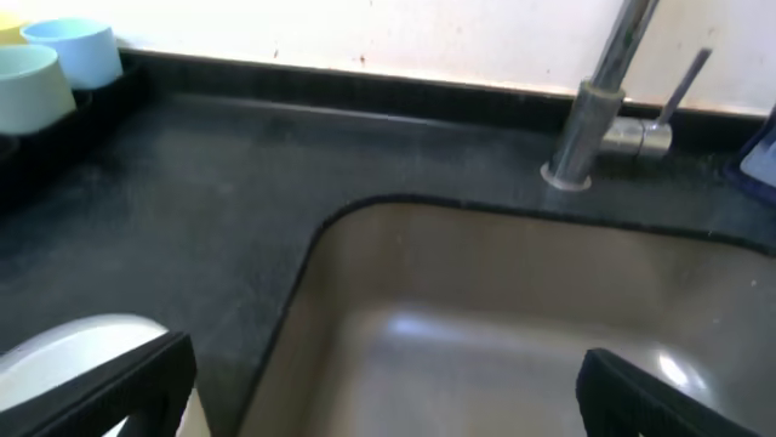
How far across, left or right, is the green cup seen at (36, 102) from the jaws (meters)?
Roughly 0.307 m left for the green cup seen at (36, 102).
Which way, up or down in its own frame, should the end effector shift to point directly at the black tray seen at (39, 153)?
In the gripper's frame, pointing straight at the black tray seen at (39, 153) requires the gripper to move down.
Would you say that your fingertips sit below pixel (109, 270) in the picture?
Yes.
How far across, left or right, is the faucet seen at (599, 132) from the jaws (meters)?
Roughly 0.183 m right for the faucet seen at (599, 132).
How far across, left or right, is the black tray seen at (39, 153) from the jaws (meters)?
Roughly 0.308 m left for the black tray seen at (39, 153).
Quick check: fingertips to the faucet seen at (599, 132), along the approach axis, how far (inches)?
About 11.0 in, forward only.
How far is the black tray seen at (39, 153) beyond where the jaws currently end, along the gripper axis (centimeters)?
It's 25.7 cm.
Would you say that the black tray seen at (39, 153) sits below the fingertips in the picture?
No.
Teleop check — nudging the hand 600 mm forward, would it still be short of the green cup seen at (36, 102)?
No
